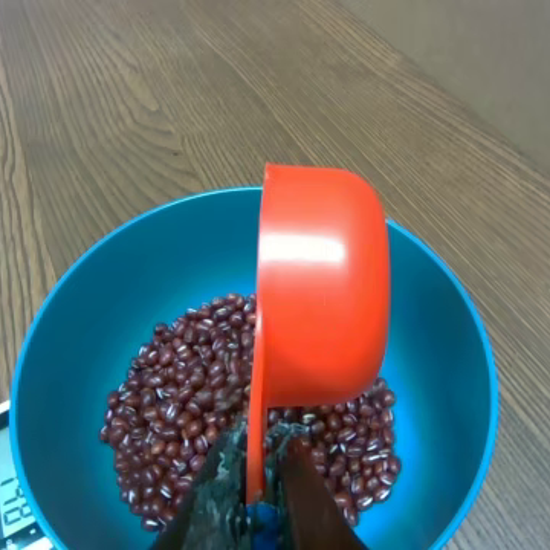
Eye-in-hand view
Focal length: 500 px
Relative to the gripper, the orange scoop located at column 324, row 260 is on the right.
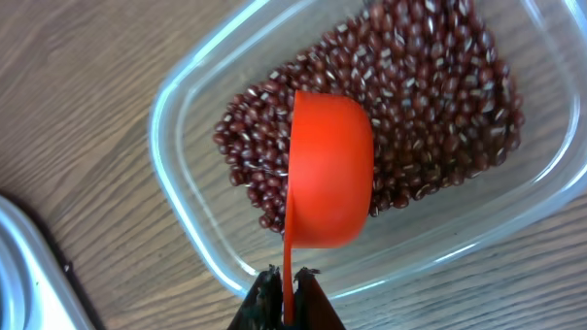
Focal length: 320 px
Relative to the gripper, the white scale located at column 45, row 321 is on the left.
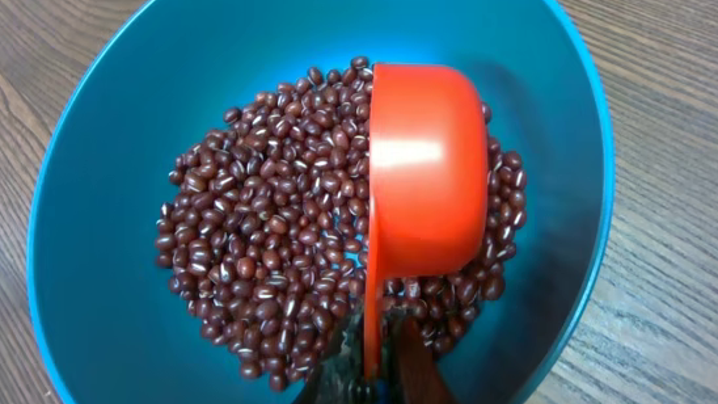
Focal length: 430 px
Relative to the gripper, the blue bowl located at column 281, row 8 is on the left.
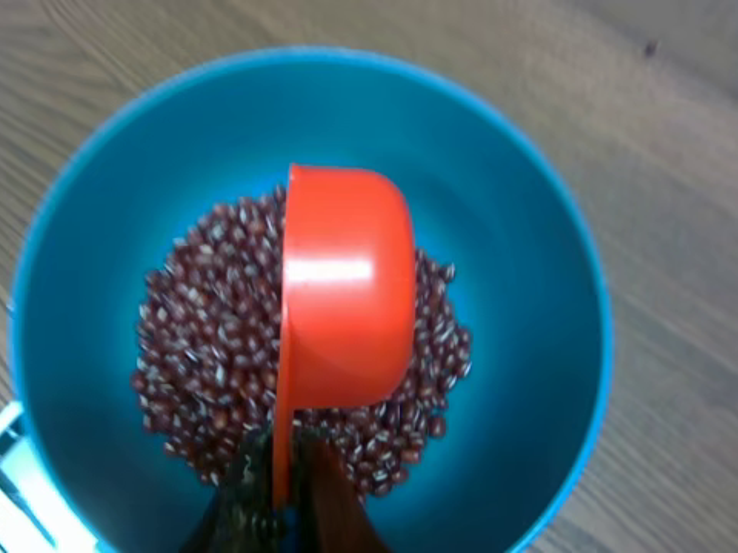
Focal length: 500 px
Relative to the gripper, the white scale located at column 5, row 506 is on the left.
